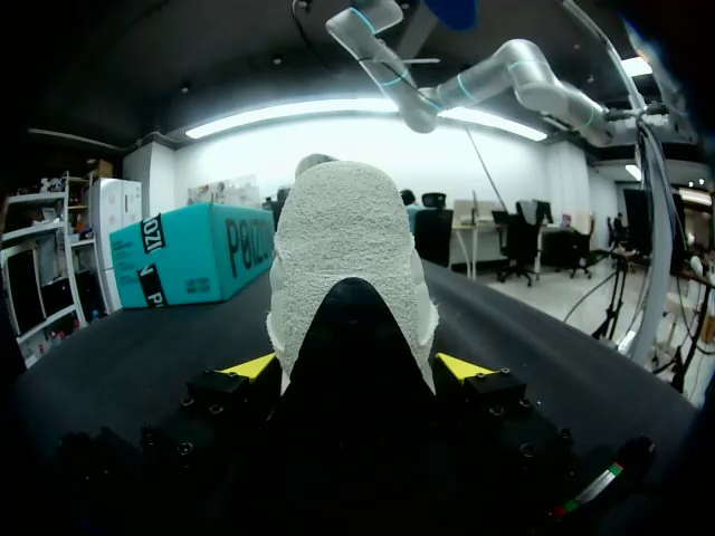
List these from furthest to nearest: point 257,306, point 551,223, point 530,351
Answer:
1. point 551,223
2. point 257,306
3. point 530,351

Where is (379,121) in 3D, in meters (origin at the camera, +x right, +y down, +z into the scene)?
(0.311, -2.248, 2.941)

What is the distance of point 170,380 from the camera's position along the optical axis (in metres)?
0.128

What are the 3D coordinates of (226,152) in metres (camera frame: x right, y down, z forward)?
(-1.999, -1.844, 2.826)

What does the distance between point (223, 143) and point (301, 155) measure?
132.0cm

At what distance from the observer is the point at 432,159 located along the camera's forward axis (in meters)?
3.114

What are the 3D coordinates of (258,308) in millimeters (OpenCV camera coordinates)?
(-132, 46, 293)

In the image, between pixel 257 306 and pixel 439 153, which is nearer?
pixel 257 306

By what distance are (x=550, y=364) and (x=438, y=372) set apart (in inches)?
4.02

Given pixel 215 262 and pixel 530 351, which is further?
pixel 215 262

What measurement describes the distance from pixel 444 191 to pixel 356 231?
11.783ft

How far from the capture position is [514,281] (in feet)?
8.798

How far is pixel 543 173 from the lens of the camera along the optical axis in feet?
10.679

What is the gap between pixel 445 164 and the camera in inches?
123.61

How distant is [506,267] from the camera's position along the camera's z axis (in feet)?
9.532

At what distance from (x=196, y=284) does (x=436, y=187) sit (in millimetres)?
3468

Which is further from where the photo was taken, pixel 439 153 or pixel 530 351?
pixel 439 153

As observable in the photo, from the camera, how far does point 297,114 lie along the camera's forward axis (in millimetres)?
2781

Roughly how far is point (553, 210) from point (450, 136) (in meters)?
2.628

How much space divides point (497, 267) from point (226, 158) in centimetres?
456.8

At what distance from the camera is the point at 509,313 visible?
0.209m

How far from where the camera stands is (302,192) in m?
0.095

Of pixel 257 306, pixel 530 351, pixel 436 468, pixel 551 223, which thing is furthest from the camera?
pixel 551 223
